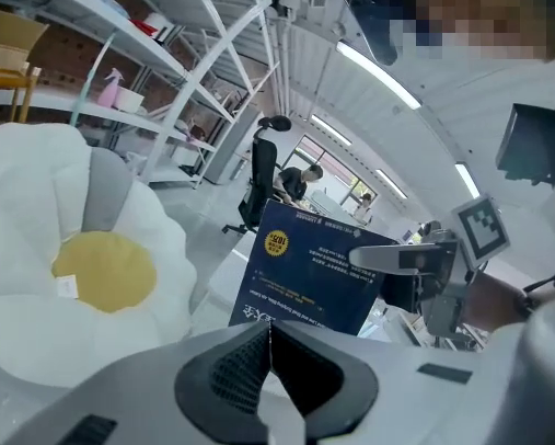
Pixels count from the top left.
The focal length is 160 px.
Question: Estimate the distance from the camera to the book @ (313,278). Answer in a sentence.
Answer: It's 198 mm away.

